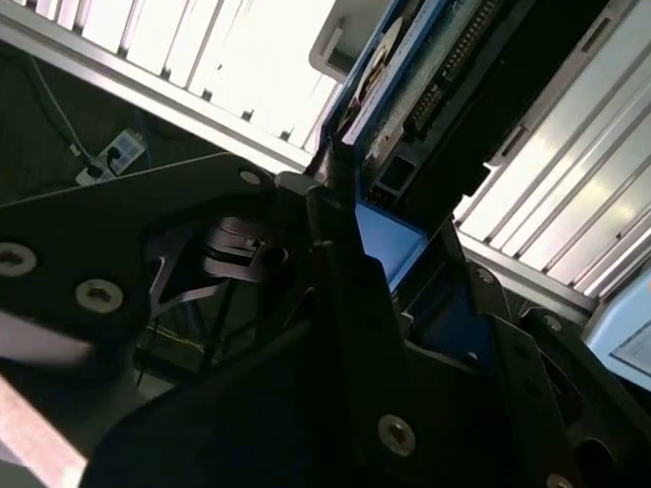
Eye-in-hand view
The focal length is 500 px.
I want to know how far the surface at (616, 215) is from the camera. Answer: 49.8 cm
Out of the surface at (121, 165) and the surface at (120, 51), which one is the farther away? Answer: the surface at (121, 165)
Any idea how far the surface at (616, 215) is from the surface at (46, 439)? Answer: 55.3 cm
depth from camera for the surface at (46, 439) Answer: 6.3 cm
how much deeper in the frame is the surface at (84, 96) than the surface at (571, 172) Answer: 83.8 cm
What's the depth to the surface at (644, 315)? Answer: 51.4 cm
